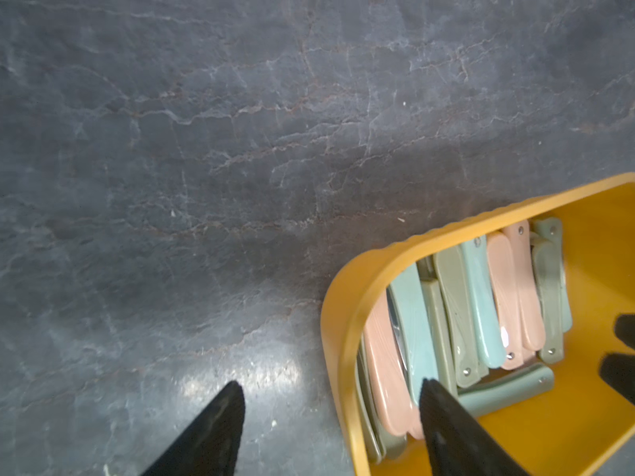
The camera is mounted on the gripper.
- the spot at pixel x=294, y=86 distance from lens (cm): 15.3
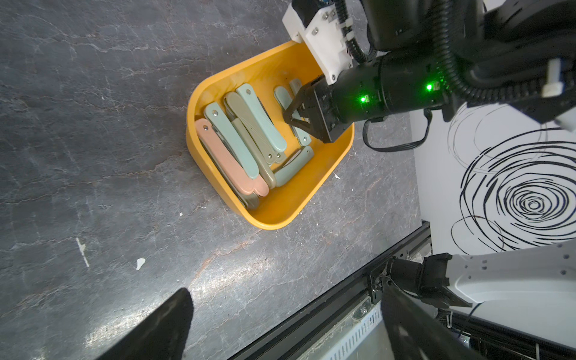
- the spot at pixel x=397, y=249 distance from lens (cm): 52.7
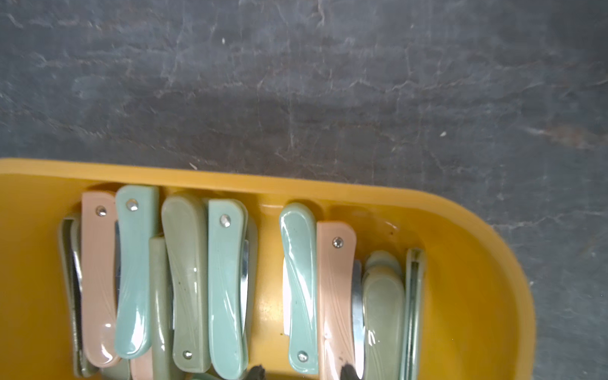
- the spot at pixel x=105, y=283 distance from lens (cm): 14.7
